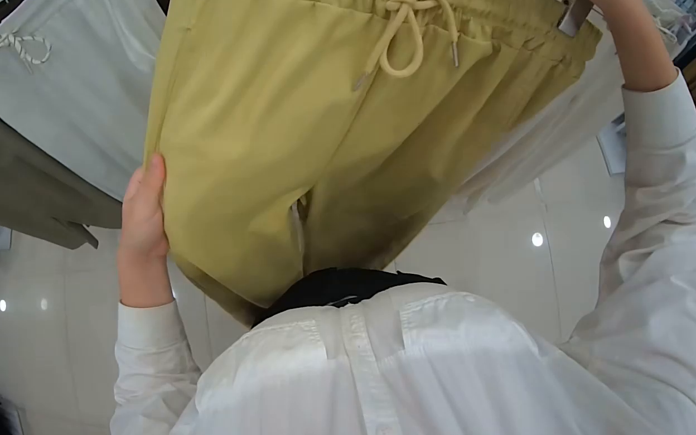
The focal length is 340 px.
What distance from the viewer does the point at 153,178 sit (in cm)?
24.0

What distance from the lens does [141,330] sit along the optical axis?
11.46 inches

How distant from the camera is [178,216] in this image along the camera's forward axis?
0.870 ft

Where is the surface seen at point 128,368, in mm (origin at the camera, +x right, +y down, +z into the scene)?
(-228, 163, 283)

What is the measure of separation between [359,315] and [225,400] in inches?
5.00

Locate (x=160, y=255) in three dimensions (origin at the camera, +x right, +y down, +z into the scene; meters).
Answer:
(-0.185, 0.038, 0.302)

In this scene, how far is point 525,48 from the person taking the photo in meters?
0.231

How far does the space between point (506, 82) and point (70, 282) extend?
1.871m

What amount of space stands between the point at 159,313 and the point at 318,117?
0.827ft

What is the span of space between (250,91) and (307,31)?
0.058 m

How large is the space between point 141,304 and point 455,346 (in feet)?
0.958

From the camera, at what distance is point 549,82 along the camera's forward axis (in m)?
0.259

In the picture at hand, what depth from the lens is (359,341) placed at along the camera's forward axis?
248 mm

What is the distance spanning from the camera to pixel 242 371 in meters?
0.218

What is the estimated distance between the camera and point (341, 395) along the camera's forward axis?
0.646 feet

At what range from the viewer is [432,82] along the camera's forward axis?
0.274 metres

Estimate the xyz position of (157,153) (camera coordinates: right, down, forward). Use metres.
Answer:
(-0.149, -0.052, 0.239)
